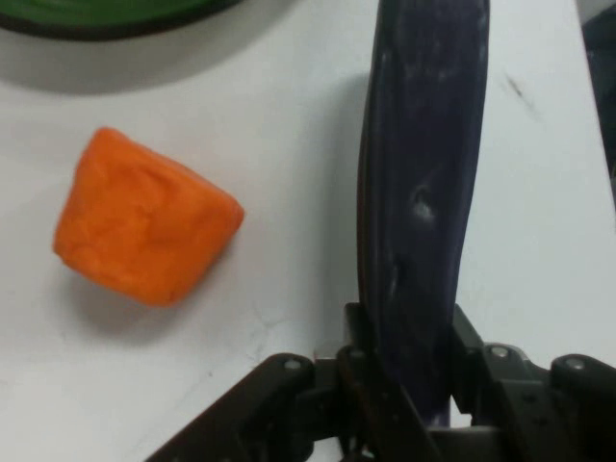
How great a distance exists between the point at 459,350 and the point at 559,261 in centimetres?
11.5

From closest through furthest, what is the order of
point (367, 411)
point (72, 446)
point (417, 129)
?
1. point (367, 411)
2. point (417, 129)
3. point (72, 446)

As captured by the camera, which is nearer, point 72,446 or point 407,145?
point 407,145

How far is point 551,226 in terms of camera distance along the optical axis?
24.7 centimetres

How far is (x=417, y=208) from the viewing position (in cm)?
15.8

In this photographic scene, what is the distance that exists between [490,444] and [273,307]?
5.51 inches

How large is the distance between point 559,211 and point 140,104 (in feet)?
0.59

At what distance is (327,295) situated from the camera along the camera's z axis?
9.43 inches

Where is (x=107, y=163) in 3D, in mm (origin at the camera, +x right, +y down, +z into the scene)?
(-68, -23, 197)

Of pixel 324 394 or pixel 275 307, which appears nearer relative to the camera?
pixel 324 394

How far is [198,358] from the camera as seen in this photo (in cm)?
23.6

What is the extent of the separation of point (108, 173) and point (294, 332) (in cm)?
9.6

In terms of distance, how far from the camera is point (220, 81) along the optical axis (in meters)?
0.24

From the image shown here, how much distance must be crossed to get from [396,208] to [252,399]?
67 millimetres

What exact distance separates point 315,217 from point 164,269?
68 mm

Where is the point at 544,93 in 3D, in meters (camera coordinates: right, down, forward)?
(0.100, -0.058, 0.250)

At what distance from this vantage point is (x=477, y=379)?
0.14 meters

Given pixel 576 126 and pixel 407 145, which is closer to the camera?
pixel 407 145

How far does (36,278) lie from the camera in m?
0.23

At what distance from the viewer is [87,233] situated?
0.647ft

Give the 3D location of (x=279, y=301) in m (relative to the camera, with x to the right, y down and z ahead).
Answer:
(-0.012, 0.029, 0.238)

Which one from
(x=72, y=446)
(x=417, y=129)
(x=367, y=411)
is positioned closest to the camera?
(x=367, y=411)

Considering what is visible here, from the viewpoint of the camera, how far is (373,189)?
16.0cm
